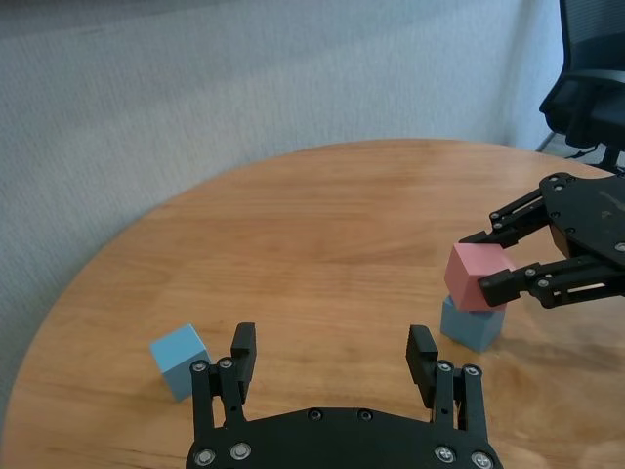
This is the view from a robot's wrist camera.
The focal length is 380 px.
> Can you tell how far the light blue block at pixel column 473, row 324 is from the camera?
Looks like 24 cm.
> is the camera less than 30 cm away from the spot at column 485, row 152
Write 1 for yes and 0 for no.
0
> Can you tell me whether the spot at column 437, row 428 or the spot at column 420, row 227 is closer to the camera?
The nearer one is the spot at column 437, row 428.
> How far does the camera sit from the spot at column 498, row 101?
The depth is 141 cm.
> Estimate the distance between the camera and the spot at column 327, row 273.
It's roughly 34 cm from the lens.
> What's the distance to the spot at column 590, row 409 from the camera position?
The depth is 21 cm.
